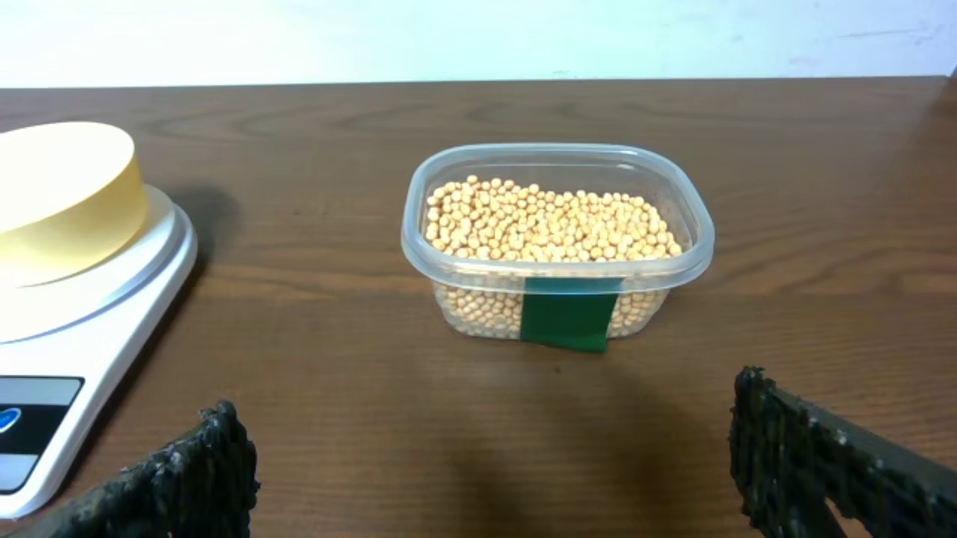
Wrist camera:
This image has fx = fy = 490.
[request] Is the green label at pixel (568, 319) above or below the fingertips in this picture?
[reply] The green label at pixel (568, 319) appears above the fingertips in the picture.
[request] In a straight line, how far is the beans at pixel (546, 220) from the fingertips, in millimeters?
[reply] My estimate: 206 mm.
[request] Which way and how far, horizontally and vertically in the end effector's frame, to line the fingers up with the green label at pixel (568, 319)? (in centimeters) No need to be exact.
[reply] The in-plane displacement from the gripper axis to the green label at pixel (568, 319) amounts to 5 cm to the right and 6 cm down.
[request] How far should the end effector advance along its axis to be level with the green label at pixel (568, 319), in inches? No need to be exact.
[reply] The green label at pixel (568, 319): 6 in.
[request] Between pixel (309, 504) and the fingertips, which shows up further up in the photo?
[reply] In the photo, the fingertips appear further up.
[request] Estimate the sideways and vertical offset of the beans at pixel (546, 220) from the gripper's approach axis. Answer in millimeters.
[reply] The alignment correction needed for the beans at pixel (546, 220) in gripper coordinates is 41 mm to the right and 23 mm down.
